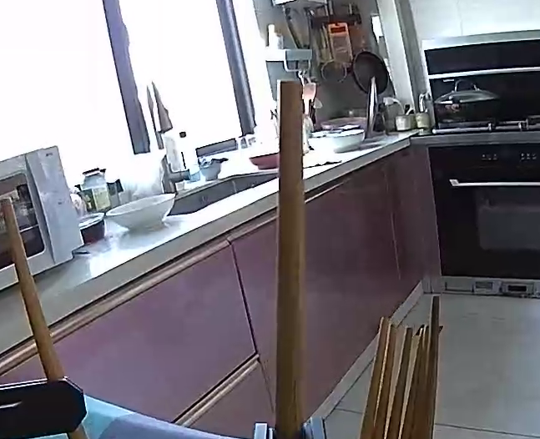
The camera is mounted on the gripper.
From the camera's point of view, is the spot at pixel (270, 99) or the spot at pixel (57, 168) farther away?
The spot at pixel (270, 99).
Can you tell me which is farther away, the spot at pixel (471, 106) or the spot at pixel (31, 339)?
The spot at pixel (471, 106).
Could you figure out which of the spot at pixel (189, 152) and the spot at pixel (233, 199) is farther away?
The spot at pixel (189, 152).
How far into the scene is the spot at pixel (415, 378), counting from the camera?
About 0.24 metres.
Please give distance of the spot at pixel (415, 378) from the spot at pixel (189, 152).
About 1.67 metres.
